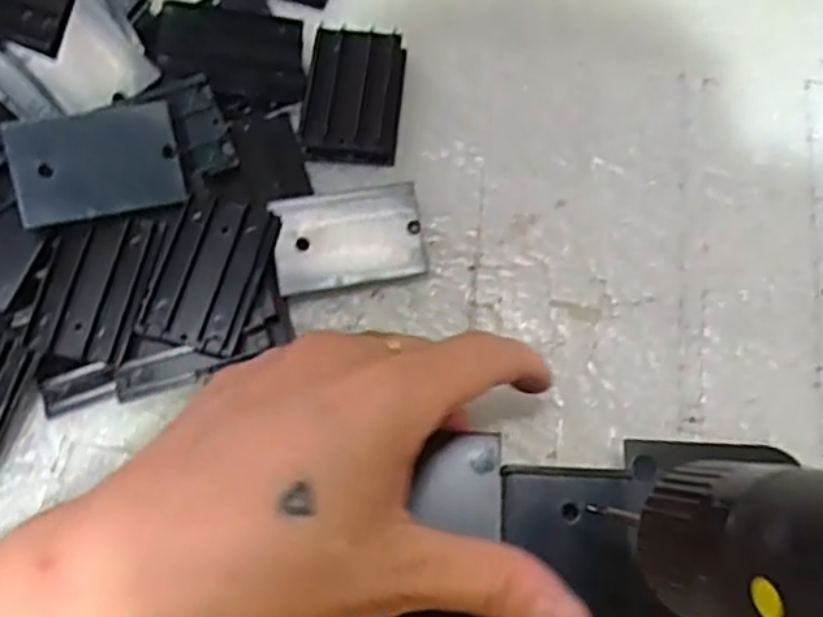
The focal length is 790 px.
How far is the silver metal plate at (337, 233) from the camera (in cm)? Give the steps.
Edges: (274, 250), (421, 226)
Real size: about 5.5 cm
Size in the image = sqrt((421 - 274)^2 + (250 - 226)^2) = 149 px
Distance = focal length * real size / size in the image = 790 * 5.5 / 149 = 29.2 cm
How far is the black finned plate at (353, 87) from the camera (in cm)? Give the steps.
Edges: (353, 30), (353, 163)
Real size: about 5.4 cm
Size in the image = 163 - 30 = 133 px
Distance = focal length * real size / size in the image = 790 * 5.4 / 133 = 32.1 cm
